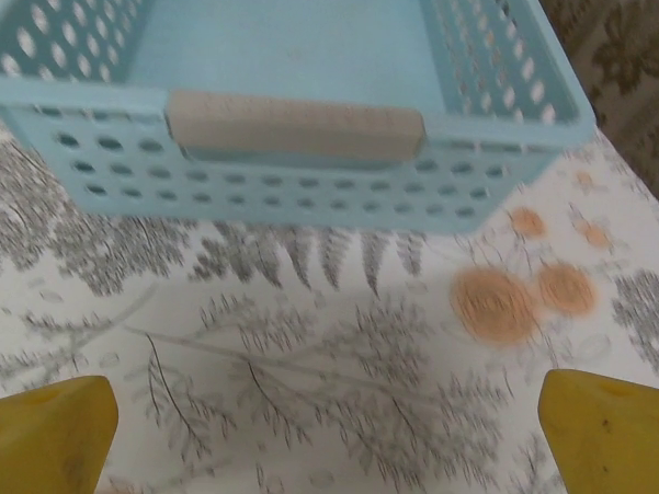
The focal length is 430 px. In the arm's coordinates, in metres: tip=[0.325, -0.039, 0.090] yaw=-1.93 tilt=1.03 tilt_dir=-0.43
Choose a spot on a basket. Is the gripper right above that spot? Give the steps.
Basket: at (384, 124)
Spot straight below the gripper: (303, 443)
Error right in the image ≈ 0.018 m
Error up in the image ≈ 0.079 m
Image right, in the arm's axes = (cos(yaw), sin(yaw)) = (cos(-1.93), sin(-1.93)) = (-0.352, -0.936)
Image up, in the arm's axes = (-sin(yaw), cos(yaw)) = (0.936, -0.352)
Move = error right * image right + error up * image up = 0.018 * (-0.352, -0.936) + 0.079 * (0.936, -0.352) = (0.068, -0.045) m
New position = tip + move = (0.325, -0.039) + (0.068, -0.045) = (0.393, -0.084) m
Length of the move = sqrt(0.068^2 + (-0.045)^2) = 0.082 m
Lined up (within 0.02 m)? 0.082 >= 0.02, so no
